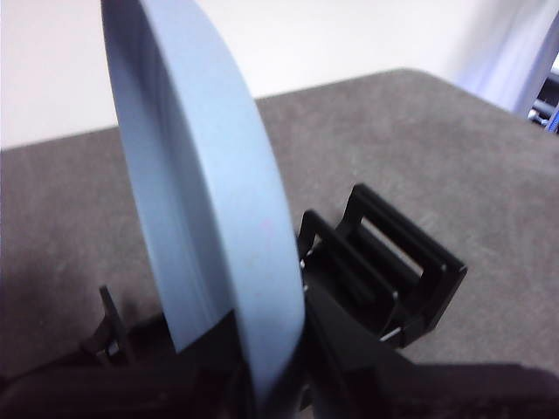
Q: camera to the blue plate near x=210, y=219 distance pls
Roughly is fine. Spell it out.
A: eight centimetres
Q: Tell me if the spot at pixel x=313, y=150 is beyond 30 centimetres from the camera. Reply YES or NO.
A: YES
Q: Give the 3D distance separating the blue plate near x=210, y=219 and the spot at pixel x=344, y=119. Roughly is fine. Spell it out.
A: fifty-six centimetres
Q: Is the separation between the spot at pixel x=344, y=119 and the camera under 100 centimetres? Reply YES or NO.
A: YES
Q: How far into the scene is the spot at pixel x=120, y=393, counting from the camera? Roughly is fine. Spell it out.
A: five centimetres
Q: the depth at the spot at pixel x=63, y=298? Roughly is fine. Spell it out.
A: thirty-three centimetres
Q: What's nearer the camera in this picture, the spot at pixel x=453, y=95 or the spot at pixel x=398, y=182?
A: the spot at pixel x=398, y=182
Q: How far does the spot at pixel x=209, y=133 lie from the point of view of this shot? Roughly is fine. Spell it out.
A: eight centimetres
